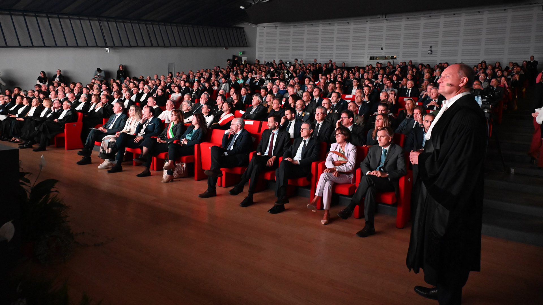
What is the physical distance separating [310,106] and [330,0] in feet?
31.9

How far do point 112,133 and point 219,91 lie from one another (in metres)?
4.02

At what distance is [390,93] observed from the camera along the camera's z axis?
6.69m

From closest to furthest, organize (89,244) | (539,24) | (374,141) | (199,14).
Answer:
(89,244) < (374,141) < (539,24) < (199,14)

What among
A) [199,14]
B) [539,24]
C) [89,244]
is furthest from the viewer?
[199,14]

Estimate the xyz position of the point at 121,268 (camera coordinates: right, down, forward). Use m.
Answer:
(-1.07, 0.82, 2.60)

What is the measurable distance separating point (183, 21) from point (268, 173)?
15.3 metres

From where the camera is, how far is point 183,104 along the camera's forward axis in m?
6.88

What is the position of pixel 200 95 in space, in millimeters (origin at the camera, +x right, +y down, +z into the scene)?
(-1918, -1537, 9852)

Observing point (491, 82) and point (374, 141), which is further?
point (491, 82)

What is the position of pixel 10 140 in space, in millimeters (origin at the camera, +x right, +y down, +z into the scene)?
(-5852, -276, 8195)

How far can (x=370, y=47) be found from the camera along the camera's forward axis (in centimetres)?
1600

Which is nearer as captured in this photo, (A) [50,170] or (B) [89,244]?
(B) [89,244]

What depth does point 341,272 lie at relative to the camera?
2650 millimetres

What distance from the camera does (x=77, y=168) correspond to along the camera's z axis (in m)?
5.71

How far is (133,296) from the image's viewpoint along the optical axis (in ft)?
7.32

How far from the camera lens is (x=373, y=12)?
14656 mm

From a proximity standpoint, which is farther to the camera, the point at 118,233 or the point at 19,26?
the point at 19,26

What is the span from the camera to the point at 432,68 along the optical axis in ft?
43.3

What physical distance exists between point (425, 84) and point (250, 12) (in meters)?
11.2

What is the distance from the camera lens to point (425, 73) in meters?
10.2

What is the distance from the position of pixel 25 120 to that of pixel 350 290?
793cm

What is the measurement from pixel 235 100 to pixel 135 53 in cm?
1051
